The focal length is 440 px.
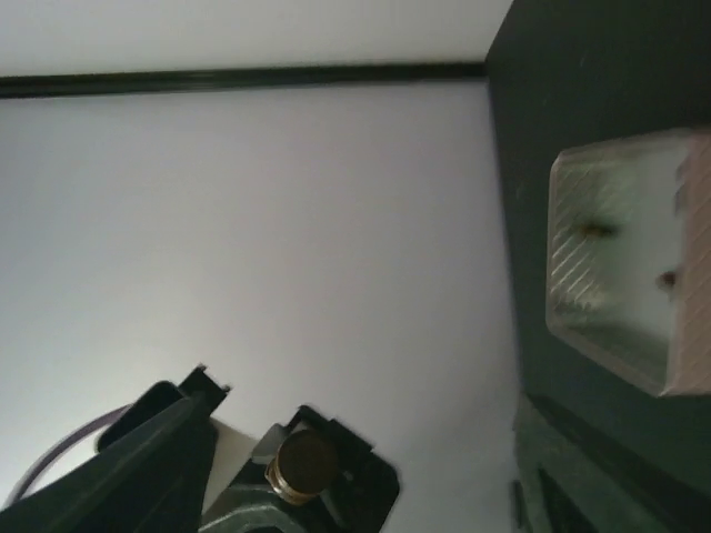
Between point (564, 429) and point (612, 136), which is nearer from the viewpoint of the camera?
point (564, 429)

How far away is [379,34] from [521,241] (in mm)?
425

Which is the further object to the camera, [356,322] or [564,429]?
[356,322]

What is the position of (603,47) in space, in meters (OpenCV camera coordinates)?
(0.243, -0.212, 0.413)

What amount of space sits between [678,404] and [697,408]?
1.9cm

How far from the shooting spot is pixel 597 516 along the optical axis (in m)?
0.065

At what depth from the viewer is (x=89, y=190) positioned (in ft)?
2.540

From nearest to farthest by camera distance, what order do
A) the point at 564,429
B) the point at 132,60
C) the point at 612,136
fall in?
1. the point at 564,429
2. the point at 612,136
3. the point at 132,60

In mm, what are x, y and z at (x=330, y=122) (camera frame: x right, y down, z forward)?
(-38, -269, 807)

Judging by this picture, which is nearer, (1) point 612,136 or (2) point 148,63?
(1) point 612,136

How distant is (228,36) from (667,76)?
0.636m

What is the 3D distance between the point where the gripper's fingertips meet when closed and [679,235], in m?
0.341

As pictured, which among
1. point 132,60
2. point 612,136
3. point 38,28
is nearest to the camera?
point 612,136

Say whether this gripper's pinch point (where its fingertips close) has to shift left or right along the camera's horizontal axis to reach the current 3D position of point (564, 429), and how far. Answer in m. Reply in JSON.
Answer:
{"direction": "right", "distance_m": 0.034}

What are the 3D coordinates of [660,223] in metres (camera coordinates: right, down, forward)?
(0.248, -0.035, 0.345)

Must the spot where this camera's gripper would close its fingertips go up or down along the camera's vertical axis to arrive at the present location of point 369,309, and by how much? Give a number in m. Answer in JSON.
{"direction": "down", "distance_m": 0.038}

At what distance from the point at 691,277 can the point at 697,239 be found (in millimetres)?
24

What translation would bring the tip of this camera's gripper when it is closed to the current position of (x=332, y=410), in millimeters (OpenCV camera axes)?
(-33, 205, 629)

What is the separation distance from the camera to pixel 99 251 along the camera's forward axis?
76.1 cm

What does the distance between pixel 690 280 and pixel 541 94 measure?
35.9cm

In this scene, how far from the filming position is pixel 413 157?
797 millimetres

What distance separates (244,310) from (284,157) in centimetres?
28.6

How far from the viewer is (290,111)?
0.810 m

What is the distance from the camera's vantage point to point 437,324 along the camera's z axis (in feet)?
2.453

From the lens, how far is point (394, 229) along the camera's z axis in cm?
77.5

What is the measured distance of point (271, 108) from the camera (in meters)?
0.810

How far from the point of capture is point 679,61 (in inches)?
12.66
